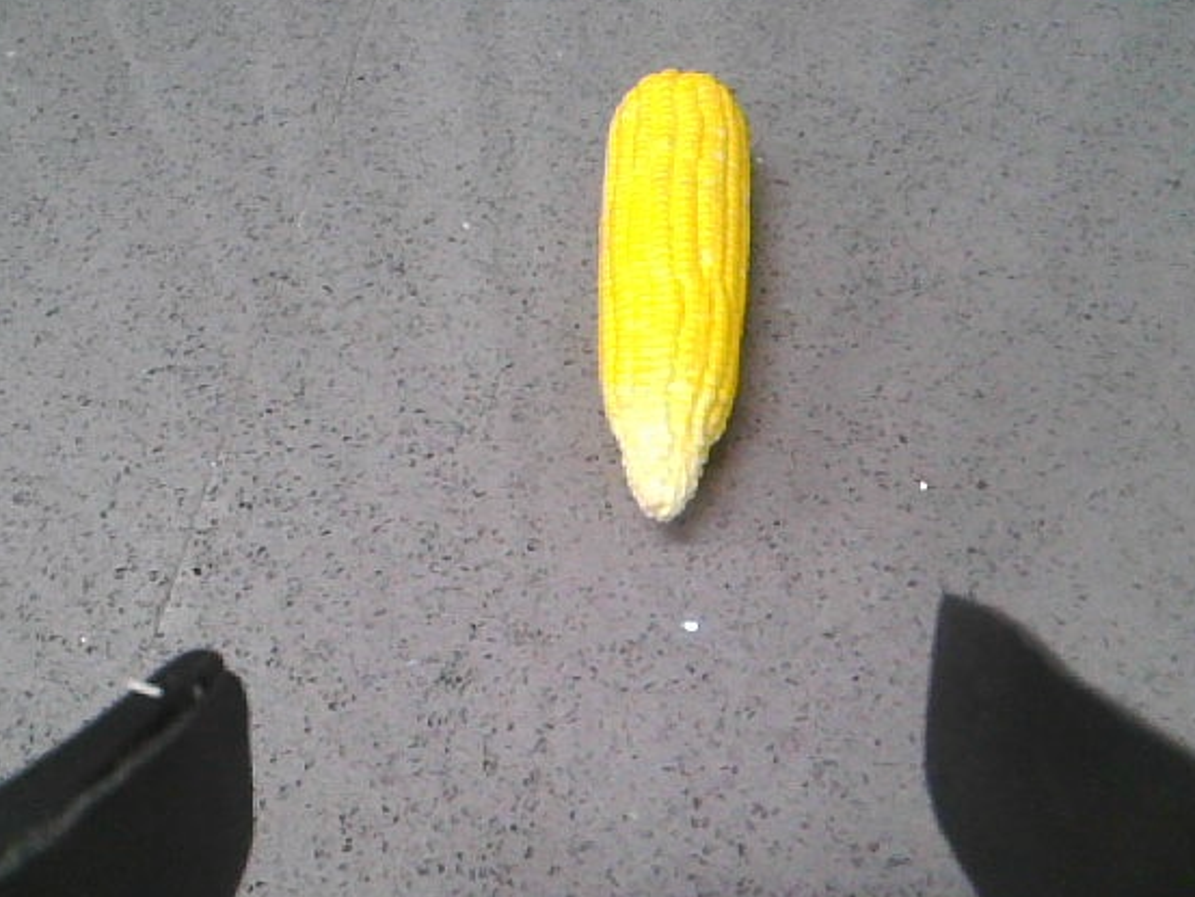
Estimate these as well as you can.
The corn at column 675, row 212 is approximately four centimetres in width.
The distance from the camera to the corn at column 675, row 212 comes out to thirty-four centimetres.
